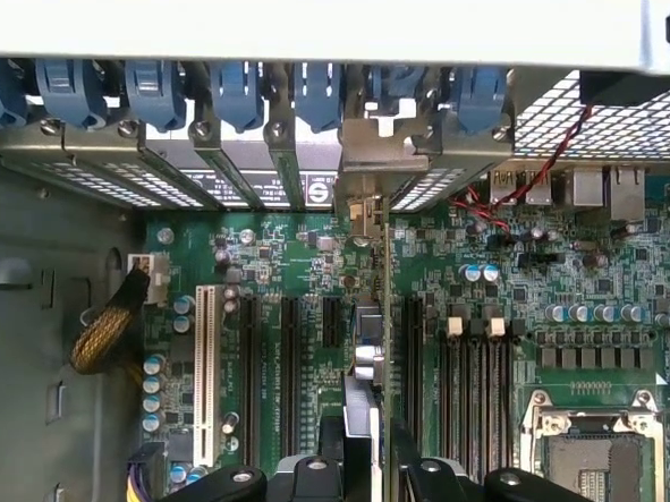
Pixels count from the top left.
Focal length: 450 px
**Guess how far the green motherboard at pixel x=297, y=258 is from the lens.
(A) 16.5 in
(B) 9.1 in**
(B)

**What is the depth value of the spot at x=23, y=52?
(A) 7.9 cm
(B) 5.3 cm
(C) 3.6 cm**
(A)

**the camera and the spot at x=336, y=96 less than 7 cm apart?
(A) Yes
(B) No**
(B)

